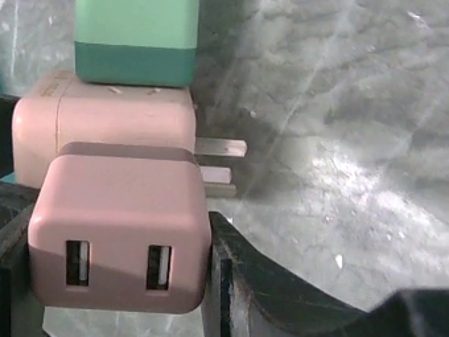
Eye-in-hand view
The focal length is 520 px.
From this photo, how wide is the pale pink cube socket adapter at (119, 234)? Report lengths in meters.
That'd be about 0.039 meters.

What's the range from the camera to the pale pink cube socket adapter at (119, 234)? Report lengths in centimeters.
Roughly 11.2 centimeters from the viewpoint.

